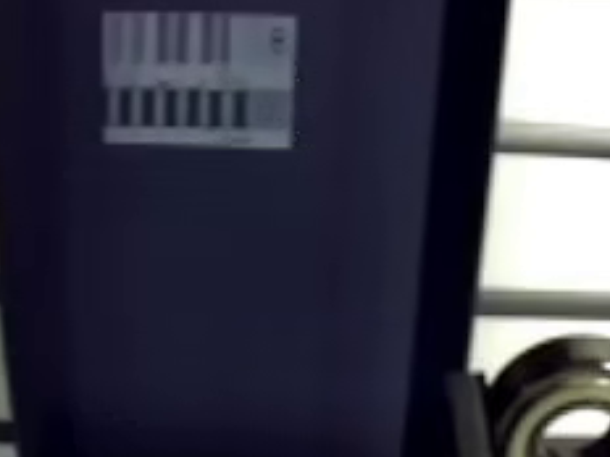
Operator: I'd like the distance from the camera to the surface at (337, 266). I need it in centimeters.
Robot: 27.9 centimeters.
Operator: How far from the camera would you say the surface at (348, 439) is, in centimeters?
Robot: 29.8 centimeters, roughly.
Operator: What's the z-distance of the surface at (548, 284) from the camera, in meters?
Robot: 0.286 meters from the camera.
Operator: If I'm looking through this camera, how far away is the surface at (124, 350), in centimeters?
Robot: I'd say 28.9 centimeters.
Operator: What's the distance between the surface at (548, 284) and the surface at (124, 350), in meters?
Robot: They're about 0.124 meters apart.
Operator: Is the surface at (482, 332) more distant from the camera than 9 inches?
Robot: yes
